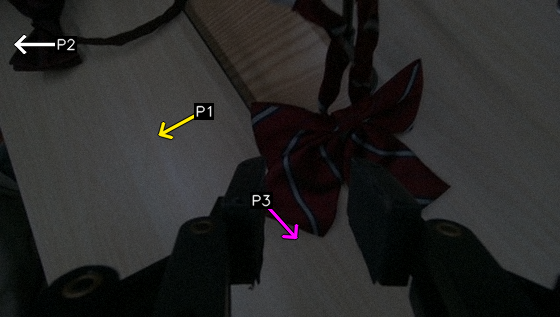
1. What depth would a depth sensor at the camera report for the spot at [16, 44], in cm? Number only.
31.8
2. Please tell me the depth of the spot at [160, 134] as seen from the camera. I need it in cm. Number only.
26.6
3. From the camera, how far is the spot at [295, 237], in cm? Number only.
23.0
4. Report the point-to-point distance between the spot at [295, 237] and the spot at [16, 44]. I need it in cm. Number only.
37.0
